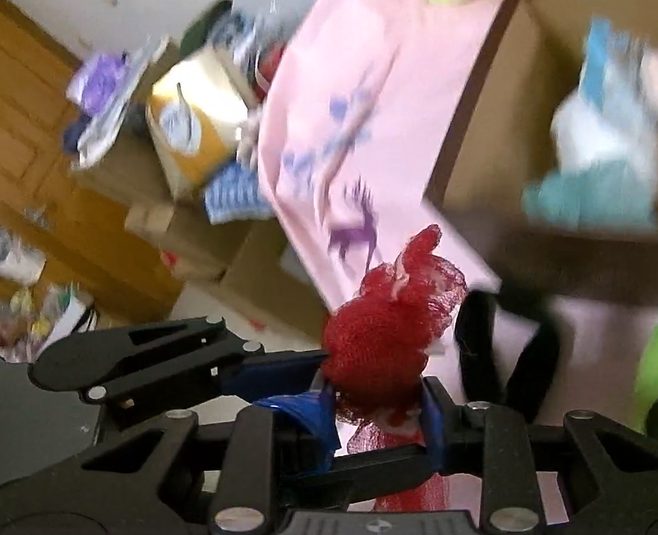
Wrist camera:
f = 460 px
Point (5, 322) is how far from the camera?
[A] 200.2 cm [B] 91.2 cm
A

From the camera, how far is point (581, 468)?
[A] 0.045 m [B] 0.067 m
B

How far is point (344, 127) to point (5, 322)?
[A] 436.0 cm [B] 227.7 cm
B

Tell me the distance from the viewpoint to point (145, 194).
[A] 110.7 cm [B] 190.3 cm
A

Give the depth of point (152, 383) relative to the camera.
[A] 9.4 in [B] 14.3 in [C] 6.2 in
C

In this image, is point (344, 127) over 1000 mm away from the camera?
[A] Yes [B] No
B

